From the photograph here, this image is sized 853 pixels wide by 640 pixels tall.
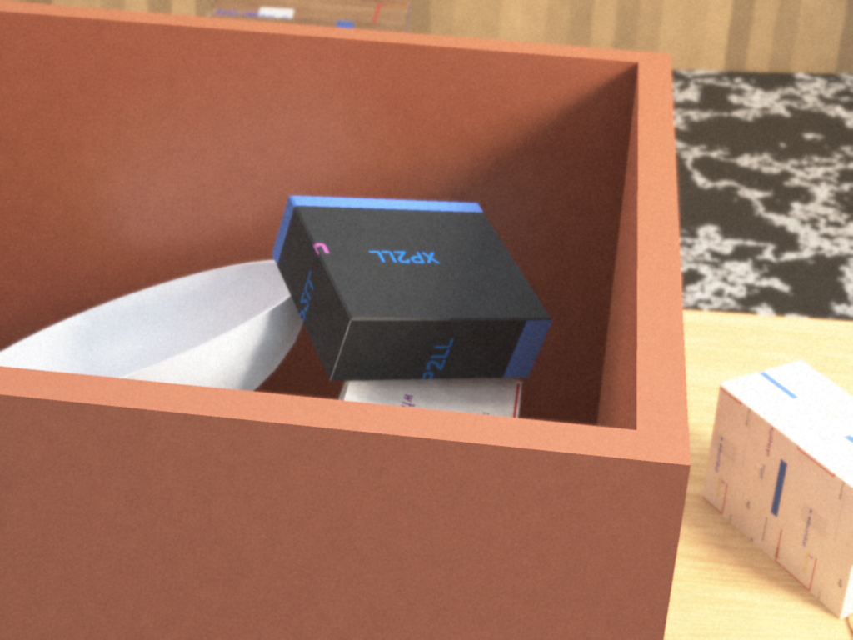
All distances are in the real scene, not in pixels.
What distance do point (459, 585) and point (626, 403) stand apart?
0.08 meters

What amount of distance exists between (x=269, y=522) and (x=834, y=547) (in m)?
0.34

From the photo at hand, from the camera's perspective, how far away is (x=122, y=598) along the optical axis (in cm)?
41.9

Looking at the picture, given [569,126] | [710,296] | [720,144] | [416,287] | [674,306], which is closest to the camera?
[674,306]

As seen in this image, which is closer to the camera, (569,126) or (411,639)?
(411,639)

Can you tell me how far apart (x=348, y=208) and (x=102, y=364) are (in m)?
0.15

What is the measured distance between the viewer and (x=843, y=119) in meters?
2.99

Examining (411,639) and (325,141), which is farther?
(325,141)

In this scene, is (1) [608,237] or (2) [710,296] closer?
(1) [608,237]

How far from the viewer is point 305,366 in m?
0.72

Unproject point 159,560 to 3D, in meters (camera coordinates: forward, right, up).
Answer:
(0.411, -0.072, -0.065)

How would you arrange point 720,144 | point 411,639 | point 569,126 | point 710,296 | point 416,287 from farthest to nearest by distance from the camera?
point 720,144
point 710,296
point 569,126
point 416,287
point 411,639

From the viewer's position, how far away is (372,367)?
1.792ft

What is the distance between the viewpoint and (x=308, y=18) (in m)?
2.40

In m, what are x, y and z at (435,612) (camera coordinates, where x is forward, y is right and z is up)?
(0.408, 0.002, -0.078)

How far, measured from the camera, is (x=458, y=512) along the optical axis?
391 millimetres

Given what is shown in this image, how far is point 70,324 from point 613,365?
24.4 cm

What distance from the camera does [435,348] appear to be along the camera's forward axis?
0.55 m

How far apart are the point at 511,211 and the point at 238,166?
12.1 cm

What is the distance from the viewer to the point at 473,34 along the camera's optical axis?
3.14 meters

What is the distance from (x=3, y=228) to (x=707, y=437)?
363 mm

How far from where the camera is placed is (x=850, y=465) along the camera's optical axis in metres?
0.65

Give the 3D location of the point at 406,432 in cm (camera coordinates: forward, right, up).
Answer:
(38.3, -0.5, -2.8)
